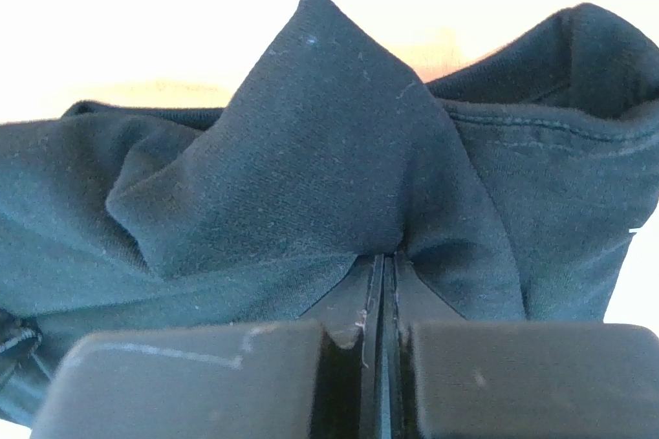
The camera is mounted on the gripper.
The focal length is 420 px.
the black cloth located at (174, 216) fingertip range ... 7.0 cm.
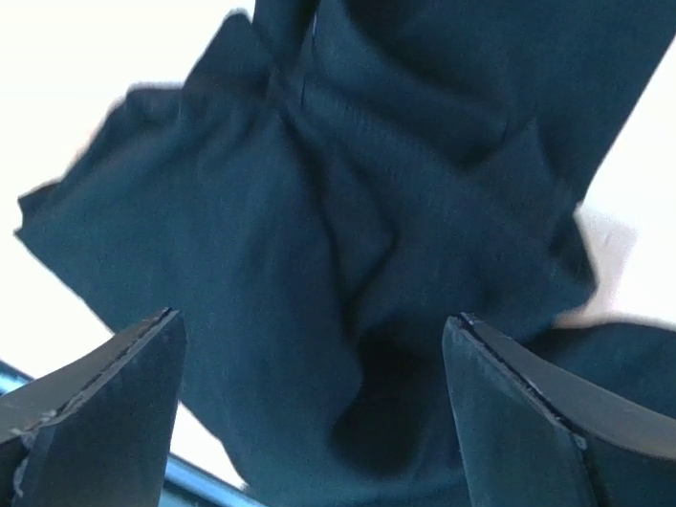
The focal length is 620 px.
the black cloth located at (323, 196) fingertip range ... 8.3 cm.
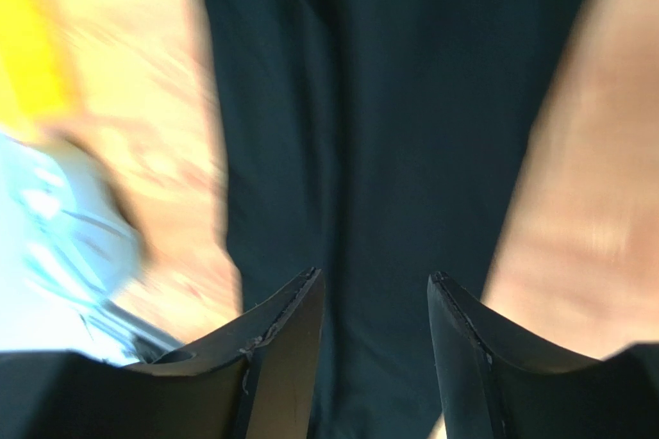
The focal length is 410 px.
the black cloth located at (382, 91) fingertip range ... 13.1 cm.
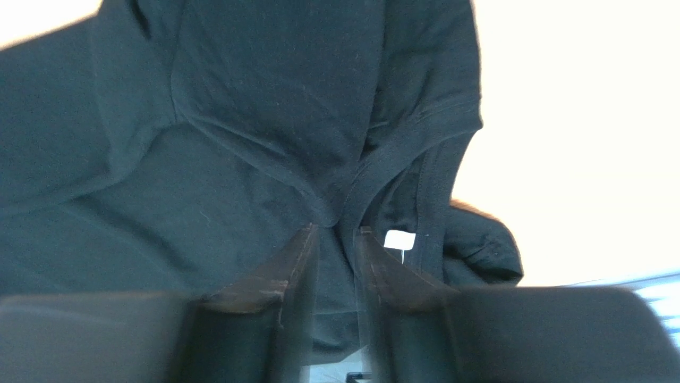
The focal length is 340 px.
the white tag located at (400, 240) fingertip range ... 11.6 cm.
